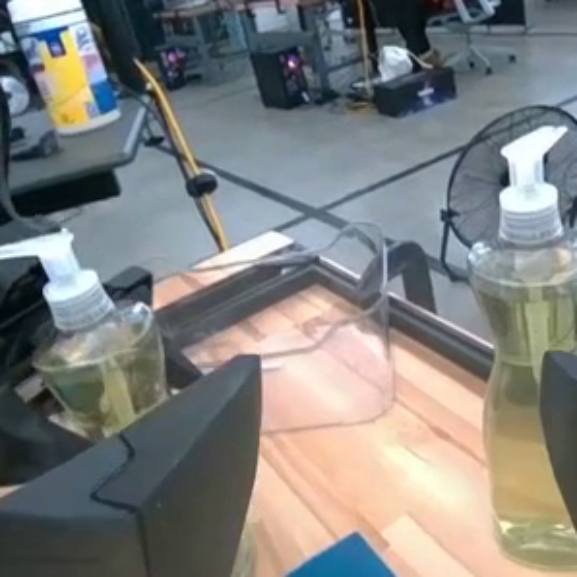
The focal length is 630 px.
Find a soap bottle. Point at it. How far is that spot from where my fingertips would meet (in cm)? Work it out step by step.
Where the fingertips would meet: pixel (408, 378), depth ≈ 10.9 cm
Soap bottle: pixel (101, 364), depth ≈ 31.3 cm
Forward = object depth - fingertip depth = 31.3 - 10.9 = 20.4 cm
Right of the fingertips ≈ -13.3 cm
Down from the fingertips ≈ 2.8 cm
Straight-line distance = √(forward² + right² + down²) = √(20.4² + (-13.3)² + 2.8²) = 24.5 cm
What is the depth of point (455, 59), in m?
5.07
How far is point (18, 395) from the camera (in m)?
0.32
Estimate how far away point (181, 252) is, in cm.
301.2
